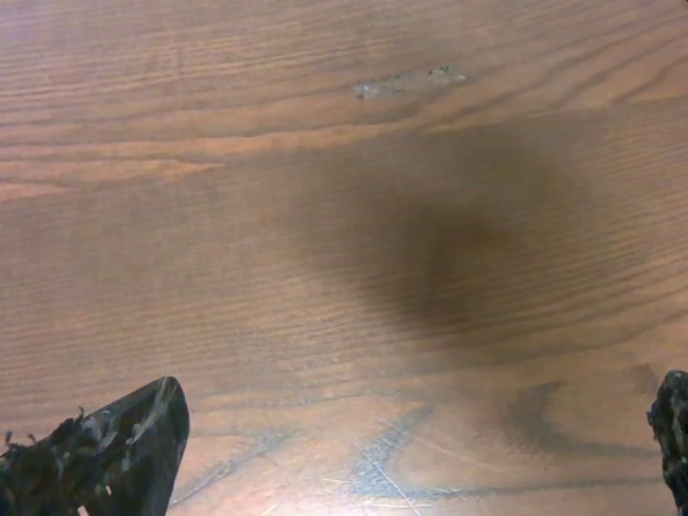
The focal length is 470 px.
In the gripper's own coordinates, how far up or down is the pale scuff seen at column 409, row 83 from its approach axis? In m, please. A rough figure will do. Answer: up: 0.04
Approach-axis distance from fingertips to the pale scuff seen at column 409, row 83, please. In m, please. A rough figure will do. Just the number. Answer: 0.29
